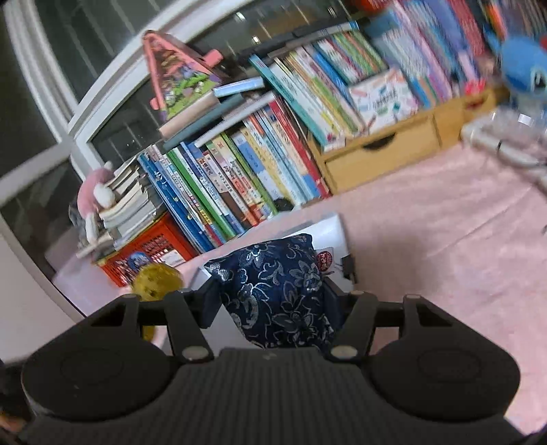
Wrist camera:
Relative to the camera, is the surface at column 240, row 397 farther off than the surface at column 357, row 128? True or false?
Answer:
False
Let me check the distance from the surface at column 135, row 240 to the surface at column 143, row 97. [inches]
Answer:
19.0 inches
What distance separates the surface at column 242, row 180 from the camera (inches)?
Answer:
22.3 inches
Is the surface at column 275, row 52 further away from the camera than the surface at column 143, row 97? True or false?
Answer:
False
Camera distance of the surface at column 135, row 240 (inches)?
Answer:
23.9 inches
